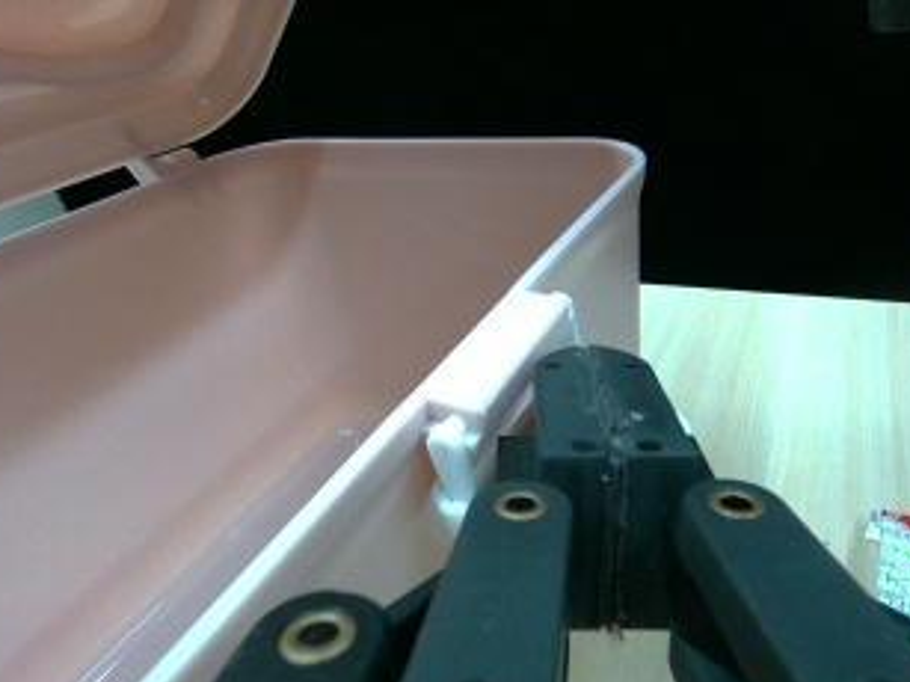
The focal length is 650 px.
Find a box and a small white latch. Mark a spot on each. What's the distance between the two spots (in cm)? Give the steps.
Box: at (194, 360), depth ≈ 23.9 cm
Small white latch: at (481, 378), depth ≈ 8.2 cm
Offset across the image ≈ 12.1 cm
Depth offset = 23.9 - 8.2 = 15.7 cm
Total distance = sqrt(offset across the image^2 + depth offset^2) = sqrt(12.1^2 + 15.7^2) = 19.8 cm
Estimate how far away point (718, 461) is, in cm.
25.3
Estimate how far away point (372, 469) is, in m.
0.072
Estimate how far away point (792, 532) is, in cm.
6.4
